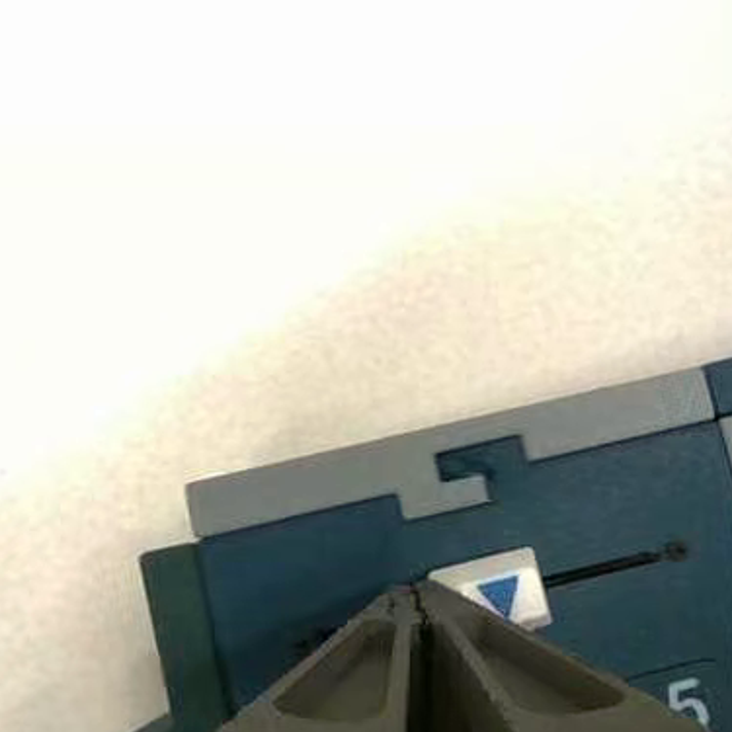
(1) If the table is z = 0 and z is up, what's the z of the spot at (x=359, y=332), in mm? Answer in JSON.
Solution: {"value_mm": 0}
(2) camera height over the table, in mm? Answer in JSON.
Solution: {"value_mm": 240}
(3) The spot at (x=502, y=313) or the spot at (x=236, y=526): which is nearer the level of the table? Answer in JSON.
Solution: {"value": "spot at (x=502, y=313)"}
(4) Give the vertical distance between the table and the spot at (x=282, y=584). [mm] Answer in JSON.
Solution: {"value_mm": 87}
